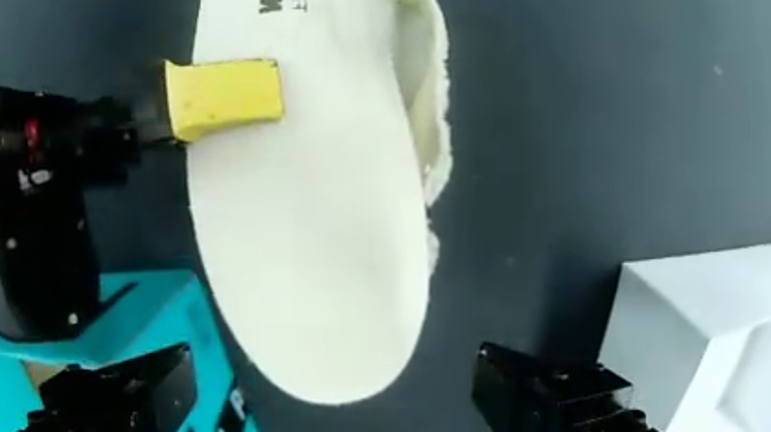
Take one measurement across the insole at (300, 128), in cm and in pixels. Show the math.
True size ≈ 7.9 cm
Edges: (187, 149), (403, 110)
Size in pixels = √((403 - 187)² + (149 - 110)²) = 219 px
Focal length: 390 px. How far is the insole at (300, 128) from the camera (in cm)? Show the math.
Distance from the camera = focal length · true size / size in pixels = 390 · 7.9 / 219 = 14.1 cm
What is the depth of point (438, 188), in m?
0.20
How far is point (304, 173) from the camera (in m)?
0.13
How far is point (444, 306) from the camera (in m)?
0.33
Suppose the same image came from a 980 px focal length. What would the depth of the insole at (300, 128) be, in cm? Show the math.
Distance from the camera = focal length · true size / size in pixels = 980 · 7.9 / 219 = 35.4 cm
